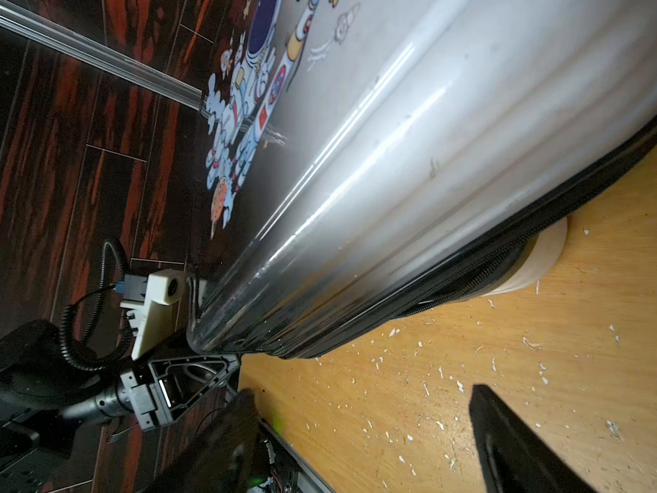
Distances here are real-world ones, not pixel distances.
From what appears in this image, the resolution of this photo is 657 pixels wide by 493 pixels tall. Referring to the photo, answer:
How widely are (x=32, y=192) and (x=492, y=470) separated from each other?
895 mm

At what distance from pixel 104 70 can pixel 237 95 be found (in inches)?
28.26

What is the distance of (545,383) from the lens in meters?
0.224

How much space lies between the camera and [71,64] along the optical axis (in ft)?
2.228

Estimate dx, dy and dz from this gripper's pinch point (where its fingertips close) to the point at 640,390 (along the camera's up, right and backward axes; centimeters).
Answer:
(-4.6, 21.4, -8.3)

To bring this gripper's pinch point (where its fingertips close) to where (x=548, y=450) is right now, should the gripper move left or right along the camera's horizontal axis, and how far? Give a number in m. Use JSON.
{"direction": "right", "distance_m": 0.041}

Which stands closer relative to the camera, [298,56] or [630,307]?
[298,56]

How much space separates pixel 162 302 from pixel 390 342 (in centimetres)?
26.8

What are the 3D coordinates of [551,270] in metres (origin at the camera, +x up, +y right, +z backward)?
(-0.020, 0.200, -0.230)

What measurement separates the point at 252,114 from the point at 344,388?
0.385m

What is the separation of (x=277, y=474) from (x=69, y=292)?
584mm

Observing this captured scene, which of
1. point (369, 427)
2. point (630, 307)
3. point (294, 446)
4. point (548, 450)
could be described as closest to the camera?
point (548, 450)

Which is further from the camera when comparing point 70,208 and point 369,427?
point 70,208

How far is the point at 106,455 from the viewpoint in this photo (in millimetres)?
701

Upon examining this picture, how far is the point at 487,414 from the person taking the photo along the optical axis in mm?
73

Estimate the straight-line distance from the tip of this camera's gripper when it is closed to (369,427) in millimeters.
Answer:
341

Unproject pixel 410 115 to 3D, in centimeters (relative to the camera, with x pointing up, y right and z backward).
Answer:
(3.1, 2.1, -6.9)

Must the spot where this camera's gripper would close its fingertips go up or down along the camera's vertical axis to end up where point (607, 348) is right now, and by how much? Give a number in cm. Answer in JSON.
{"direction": "down", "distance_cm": 2.3}

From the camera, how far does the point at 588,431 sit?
0.649 ft

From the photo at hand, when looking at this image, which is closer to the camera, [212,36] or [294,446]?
[294,446]

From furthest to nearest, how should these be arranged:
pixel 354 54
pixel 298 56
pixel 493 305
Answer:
1. pixel 493 305
2. pixel 298 56
3. pixel 354 54

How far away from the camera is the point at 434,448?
298 millimetres

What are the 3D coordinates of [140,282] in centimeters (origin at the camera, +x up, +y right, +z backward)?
(-3.4, -18.8, -29.6)

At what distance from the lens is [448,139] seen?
0.223 feet

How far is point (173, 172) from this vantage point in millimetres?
780

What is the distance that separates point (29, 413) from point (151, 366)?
123 millimetres

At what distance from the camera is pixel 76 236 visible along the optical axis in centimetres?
67.8
